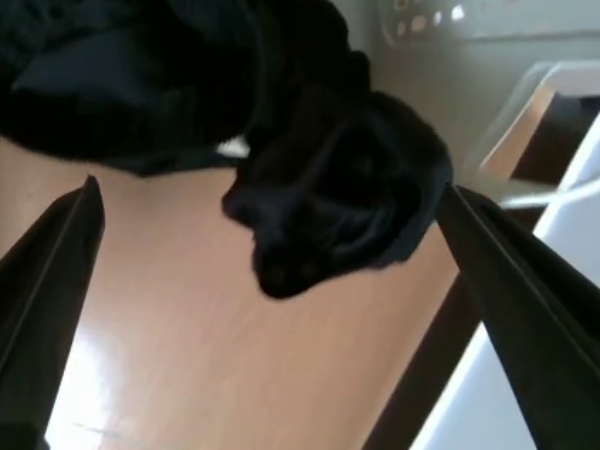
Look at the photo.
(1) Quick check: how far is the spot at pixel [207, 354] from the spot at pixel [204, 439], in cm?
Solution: 14.8
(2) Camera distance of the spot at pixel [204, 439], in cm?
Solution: 72.7
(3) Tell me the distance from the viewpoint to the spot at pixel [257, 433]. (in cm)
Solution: 75.5
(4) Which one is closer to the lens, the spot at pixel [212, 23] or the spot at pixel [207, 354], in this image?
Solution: spot at pixel [212, 23]
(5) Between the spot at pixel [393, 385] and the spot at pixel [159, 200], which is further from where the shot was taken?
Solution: spot at pixel [393, 385]
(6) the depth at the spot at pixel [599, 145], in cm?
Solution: 72.7
